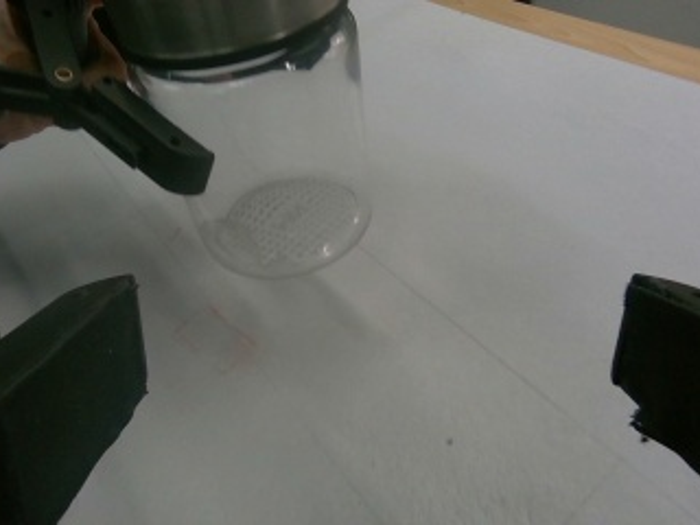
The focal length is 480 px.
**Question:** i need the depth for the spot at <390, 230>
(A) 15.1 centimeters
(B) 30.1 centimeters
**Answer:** B

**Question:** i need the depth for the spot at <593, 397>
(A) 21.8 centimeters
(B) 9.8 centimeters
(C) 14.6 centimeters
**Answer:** A

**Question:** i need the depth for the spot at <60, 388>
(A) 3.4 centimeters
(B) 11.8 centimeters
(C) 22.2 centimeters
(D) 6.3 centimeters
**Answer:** D

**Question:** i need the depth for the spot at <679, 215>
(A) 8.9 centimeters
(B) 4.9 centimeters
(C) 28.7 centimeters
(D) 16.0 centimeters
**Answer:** C

